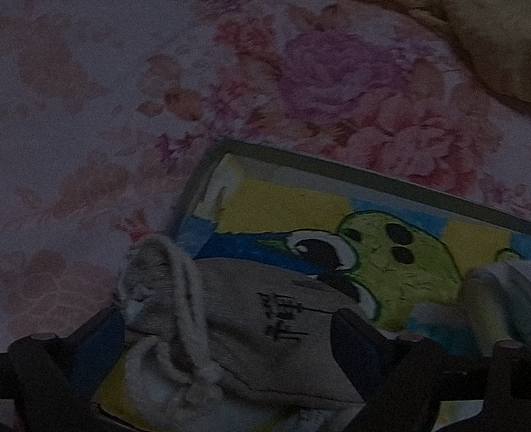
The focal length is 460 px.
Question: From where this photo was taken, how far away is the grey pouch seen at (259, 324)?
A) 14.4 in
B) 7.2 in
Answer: B

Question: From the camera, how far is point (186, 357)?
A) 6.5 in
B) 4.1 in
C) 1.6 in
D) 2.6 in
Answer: A

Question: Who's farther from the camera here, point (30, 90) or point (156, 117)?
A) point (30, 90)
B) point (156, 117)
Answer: B

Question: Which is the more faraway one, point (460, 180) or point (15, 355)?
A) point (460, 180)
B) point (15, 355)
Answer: A

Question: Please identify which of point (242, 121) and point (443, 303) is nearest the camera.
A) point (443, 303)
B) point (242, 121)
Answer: A

